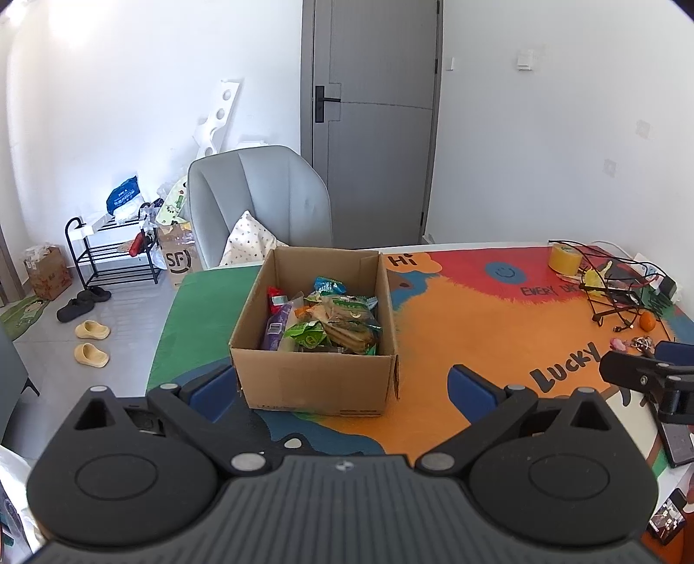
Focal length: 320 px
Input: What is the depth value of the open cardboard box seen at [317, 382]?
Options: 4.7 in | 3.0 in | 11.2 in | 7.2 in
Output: 11.2 in
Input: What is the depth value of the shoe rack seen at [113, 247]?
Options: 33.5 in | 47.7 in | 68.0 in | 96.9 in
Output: 68.0 in
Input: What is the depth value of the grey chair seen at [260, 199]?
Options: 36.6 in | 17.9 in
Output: 36.6 in
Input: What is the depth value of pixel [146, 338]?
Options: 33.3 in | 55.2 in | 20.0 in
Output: 55.2 in
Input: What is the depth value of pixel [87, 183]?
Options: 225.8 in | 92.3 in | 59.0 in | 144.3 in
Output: 59.0 in
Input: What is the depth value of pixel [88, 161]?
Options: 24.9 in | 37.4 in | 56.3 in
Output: 56.3 in
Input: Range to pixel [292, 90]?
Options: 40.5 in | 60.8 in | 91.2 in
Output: 60.8 in
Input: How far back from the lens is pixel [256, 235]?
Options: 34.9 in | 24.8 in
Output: 34.9 in
